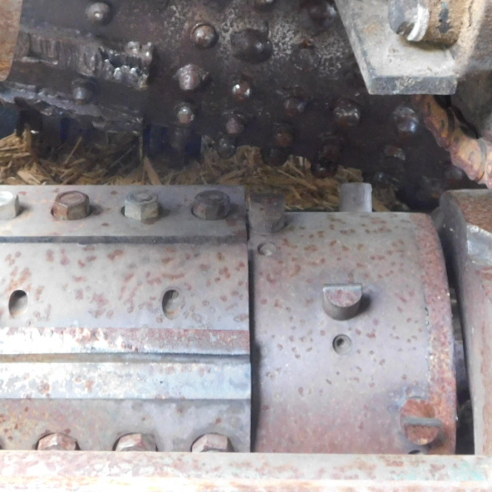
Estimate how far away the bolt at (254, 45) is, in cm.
125.0
